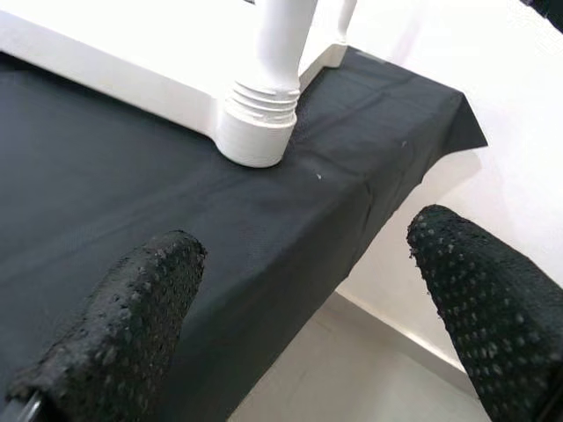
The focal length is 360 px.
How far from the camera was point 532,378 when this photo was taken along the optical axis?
0.193 feet

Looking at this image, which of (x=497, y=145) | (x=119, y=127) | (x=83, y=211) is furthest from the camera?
(x=497, y=145)

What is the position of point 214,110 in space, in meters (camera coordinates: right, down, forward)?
(-0.055, -0.079, 0.285)

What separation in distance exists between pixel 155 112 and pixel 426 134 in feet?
1.093

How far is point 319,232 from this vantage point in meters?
0.262

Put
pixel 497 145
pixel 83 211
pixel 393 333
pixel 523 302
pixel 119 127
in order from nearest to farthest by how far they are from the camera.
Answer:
pixel 523 302, pixel 83 211, pixel 119 127, pixel 497 145, pixel 393 333

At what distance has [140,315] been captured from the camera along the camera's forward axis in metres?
0.065

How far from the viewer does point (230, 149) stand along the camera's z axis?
0.899ft

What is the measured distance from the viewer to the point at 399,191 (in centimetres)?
41.4

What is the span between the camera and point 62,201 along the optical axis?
0.219m

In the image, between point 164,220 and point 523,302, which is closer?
point 523,302

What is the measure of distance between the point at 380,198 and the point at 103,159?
9.78 inches

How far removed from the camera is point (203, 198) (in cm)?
24.8

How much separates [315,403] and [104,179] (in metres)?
0.744

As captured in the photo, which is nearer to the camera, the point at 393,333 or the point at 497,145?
the point at 497,145

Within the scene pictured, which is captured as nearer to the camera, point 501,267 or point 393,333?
point 501,267

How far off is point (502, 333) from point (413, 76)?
61.9cm

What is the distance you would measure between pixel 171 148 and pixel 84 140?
6.2 centimetres

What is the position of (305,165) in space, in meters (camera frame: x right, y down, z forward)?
(0.019, -0.038, 0.307)

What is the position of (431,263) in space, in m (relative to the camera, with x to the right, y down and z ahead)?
(0.037, 0.013, 0.089)

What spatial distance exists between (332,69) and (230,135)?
0.313 metres

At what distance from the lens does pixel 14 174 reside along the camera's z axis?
22.7 centimetres

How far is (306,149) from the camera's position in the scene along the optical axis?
12.89 inches
